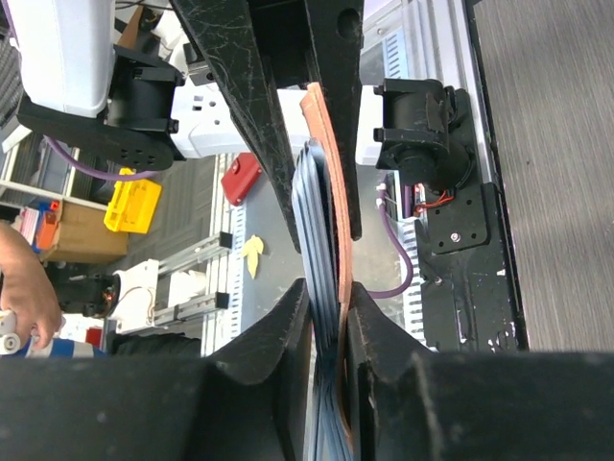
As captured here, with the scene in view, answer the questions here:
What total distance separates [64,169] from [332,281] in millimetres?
3836

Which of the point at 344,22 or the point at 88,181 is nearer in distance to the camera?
the point at 344,22

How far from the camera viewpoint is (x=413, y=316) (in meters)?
0.48

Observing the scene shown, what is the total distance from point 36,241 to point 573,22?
3652 millimetres

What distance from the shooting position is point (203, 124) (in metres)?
0.38

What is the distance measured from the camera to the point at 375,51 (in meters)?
0.63

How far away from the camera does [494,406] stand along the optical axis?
0.03 metres

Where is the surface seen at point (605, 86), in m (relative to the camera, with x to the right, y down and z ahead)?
(0.290, -0.139, 0.381)

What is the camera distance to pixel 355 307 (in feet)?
0.36

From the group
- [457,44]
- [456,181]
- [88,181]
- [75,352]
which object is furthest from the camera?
[88,181]

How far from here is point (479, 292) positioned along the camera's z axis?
1.397ft

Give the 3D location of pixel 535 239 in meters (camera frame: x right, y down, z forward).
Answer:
(0.229, 0.009, 0.398)

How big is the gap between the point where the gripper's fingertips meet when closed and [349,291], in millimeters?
34

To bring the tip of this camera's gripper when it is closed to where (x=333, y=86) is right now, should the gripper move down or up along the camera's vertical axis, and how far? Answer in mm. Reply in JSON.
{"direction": "up", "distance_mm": 68}

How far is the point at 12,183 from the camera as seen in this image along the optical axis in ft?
10.32

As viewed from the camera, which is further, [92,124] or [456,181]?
[456,181]

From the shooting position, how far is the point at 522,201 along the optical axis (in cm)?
41.7

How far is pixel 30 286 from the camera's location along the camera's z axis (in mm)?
834

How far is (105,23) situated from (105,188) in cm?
366.3

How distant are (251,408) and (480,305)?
423mm

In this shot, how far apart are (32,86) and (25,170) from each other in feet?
11.68

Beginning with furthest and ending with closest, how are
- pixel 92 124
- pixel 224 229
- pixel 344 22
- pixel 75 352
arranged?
pixel 75 352, pixel 224 229, pixel 92 124, pixel 344 22

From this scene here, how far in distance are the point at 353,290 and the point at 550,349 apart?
1.094ft

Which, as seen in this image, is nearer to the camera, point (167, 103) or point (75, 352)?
point (167, 103)

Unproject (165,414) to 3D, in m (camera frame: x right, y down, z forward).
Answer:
(-0.011, 0.014, 0.032)

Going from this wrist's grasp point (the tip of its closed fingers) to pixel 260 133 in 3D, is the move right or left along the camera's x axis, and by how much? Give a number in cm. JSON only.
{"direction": "left", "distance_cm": 2.3}

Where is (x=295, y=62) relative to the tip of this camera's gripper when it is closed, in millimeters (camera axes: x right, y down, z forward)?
(-12, -82, 5)
